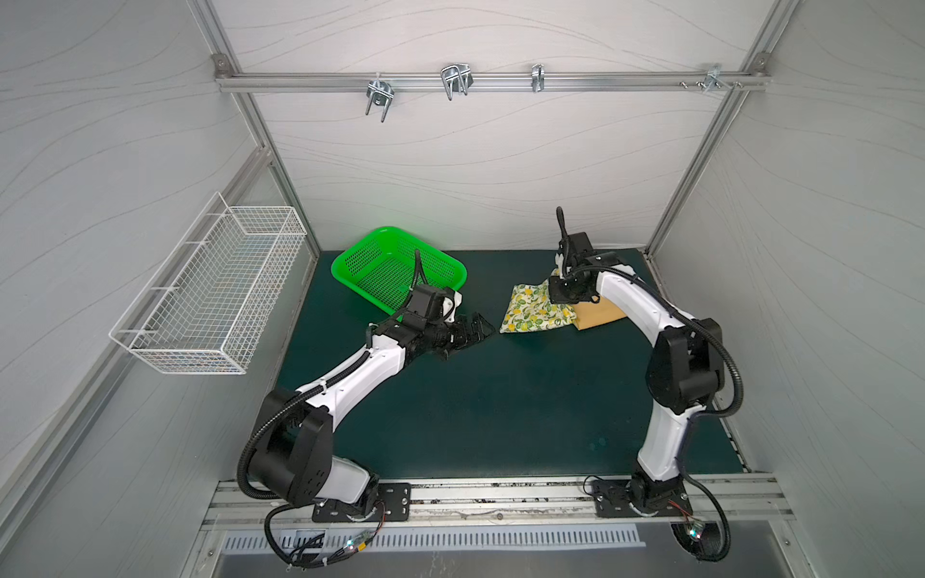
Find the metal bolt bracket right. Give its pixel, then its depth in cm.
(714, 77), 78.5 cm
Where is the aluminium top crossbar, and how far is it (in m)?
(693, 79), 0.818 m
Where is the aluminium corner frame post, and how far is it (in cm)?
(759, 68), 79.8 cm
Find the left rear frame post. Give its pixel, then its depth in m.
(252, 116), 0.875 m
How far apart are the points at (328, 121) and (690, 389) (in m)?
0.99
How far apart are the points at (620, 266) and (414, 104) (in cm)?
63.0
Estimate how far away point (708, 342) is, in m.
0.52
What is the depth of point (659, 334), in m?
0.52
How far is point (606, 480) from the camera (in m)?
0.77
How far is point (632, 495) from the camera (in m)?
0.74
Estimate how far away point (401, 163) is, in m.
1.01
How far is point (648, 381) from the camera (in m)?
0.57
